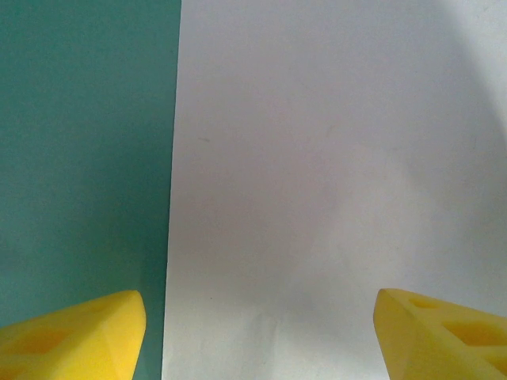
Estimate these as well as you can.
Operator: If you counted objects on each side of the photo's vertical midline, which side's count, left or right, would leave out the folder at (80, 158)?
Robot: right
Operator: Would pushing the file at (333, 175) to the left, as seen from the camera, move it toward the folder at (80, 158)?
Robot: yes
